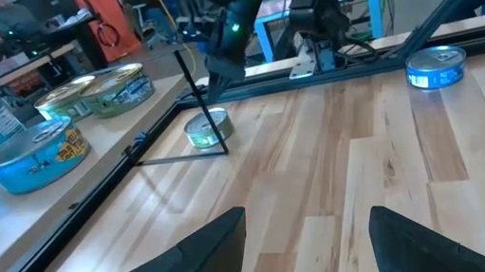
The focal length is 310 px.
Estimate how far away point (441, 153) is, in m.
0.37
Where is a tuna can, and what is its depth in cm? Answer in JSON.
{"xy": [40, 154], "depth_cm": 27.1}
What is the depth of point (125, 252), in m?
0.40
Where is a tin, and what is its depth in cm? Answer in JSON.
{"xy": [121, 89], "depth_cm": 36.3}
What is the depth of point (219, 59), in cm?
42.3
